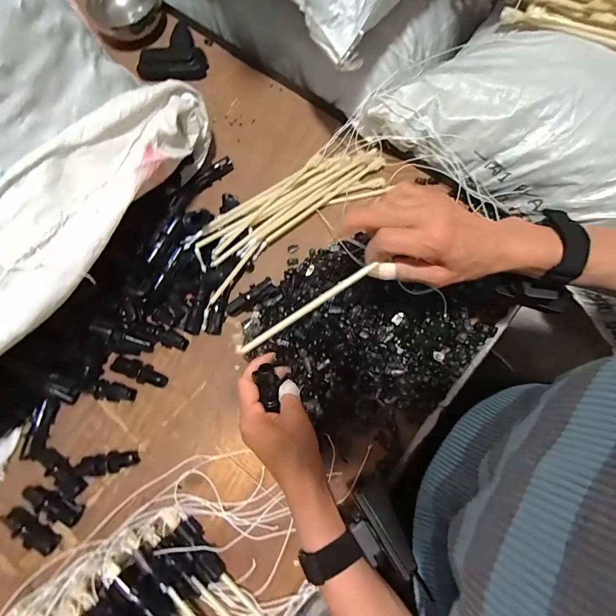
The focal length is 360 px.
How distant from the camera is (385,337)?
433 millimetres

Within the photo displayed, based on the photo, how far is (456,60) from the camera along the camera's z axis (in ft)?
1.587

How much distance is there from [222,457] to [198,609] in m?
0.145

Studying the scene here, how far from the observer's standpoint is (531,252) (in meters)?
0.305

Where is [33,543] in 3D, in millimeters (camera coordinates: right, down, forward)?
(-292, 250, 385)

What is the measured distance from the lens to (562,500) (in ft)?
0.666

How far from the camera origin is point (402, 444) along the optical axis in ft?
1.337

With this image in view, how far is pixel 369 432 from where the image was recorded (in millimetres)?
417

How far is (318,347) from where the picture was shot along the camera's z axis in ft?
1.417

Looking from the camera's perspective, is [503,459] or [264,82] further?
[264,82]

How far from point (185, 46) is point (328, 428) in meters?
0.624

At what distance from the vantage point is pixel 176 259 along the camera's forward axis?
1.482 ft

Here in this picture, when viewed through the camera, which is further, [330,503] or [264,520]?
[264,520]

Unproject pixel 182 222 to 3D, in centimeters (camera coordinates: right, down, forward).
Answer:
(-15.4, -10.6, 44.7)

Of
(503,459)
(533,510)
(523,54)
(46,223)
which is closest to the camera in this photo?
(533,510)

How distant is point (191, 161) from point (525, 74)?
0.438 metres

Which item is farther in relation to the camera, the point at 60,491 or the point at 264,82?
the point at 264,82

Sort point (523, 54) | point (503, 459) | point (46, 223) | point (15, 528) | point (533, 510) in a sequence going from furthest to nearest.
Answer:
point (523, 54)
point (15, 528)
point (46, 223)
point (503, 459)
point (533, 510)

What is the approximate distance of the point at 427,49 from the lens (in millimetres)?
567

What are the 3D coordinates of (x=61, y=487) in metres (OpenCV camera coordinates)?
(-0.274, 0.200, 0.404)

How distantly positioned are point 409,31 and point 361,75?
0.441ft

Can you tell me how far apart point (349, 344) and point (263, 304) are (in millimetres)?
124

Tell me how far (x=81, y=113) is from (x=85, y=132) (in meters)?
0.029
